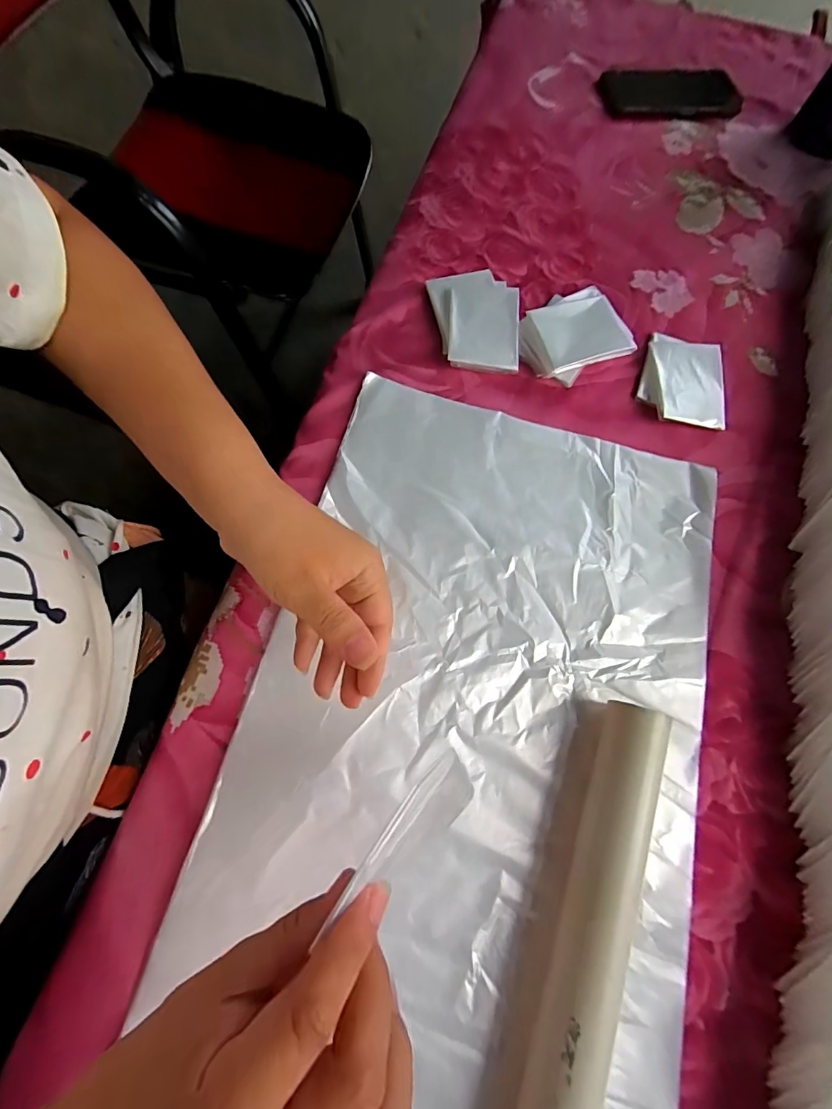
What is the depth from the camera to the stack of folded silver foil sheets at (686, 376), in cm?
39.8
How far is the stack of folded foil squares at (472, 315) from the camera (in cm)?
40.4
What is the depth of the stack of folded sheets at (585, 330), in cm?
40.2
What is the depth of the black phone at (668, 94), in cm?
52.8
